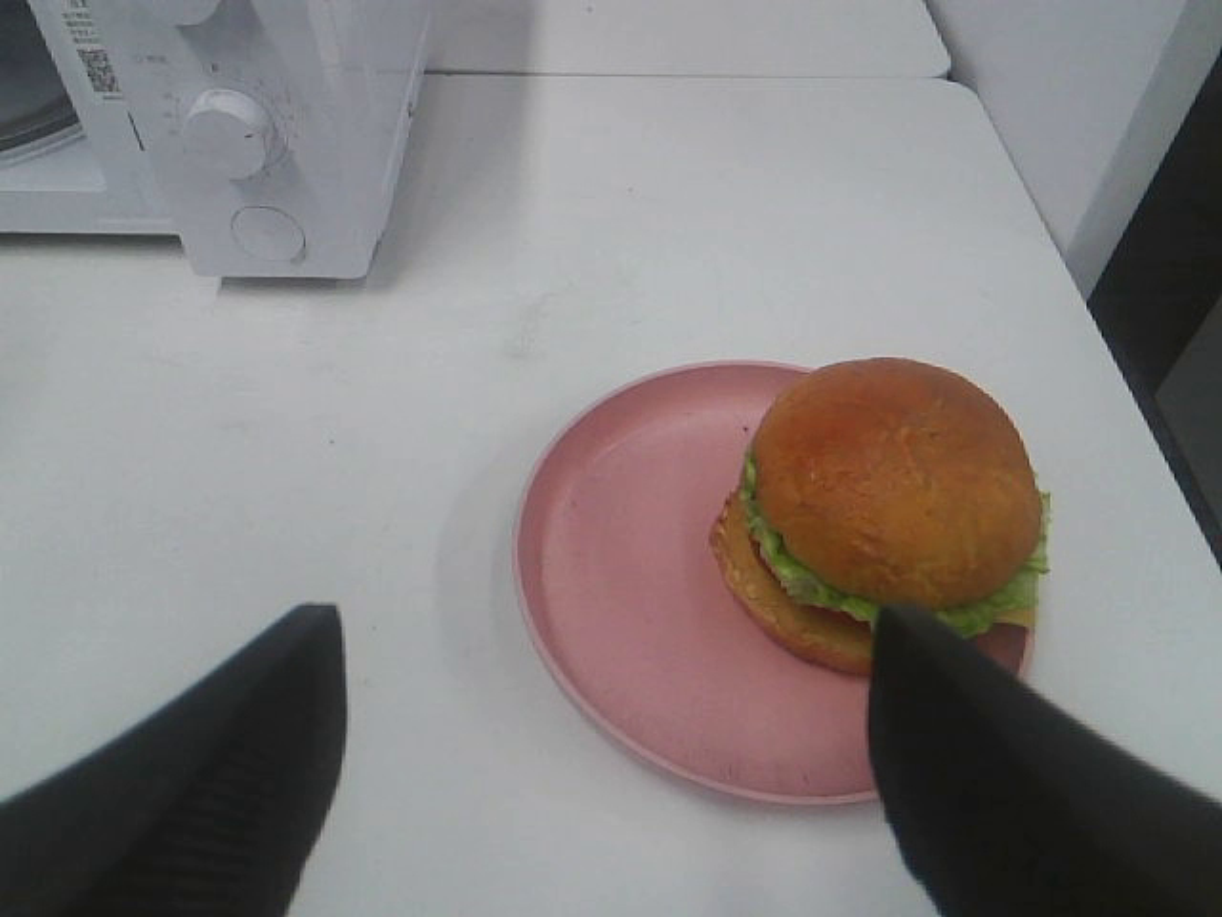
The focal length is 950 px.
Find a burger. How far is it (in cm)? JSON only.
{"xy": [888, 491], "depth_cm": 31.4}
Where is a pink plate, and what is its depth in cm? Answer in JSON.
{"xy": [638, 629], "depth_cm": 38.6}
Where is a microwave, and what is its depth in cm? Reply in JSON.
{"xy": [235, 128], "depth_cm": 43.2}
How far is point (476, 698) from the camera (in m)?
0.374
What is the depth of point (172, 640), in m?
0.390
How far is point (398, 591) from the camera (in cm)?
40.6
